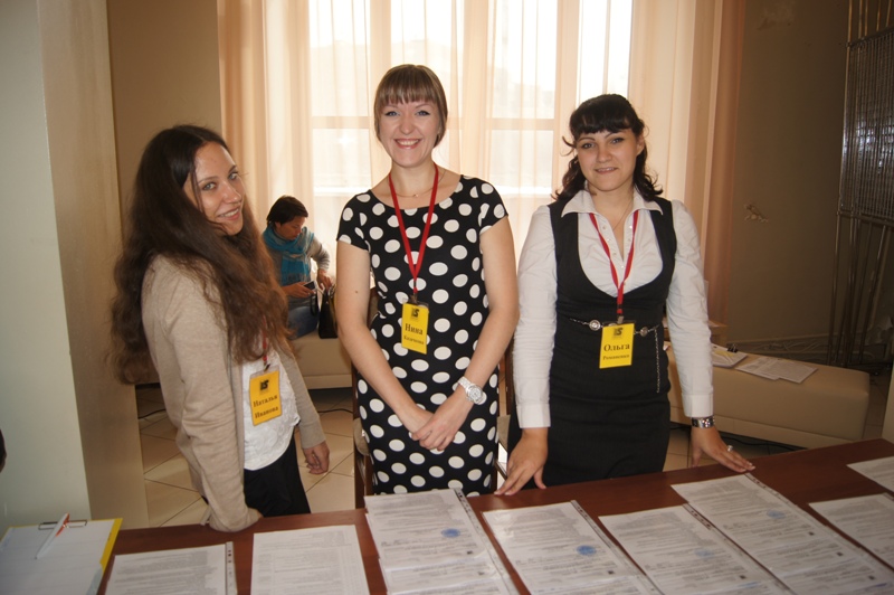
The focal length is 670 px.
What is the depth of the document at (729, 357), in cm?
363.7
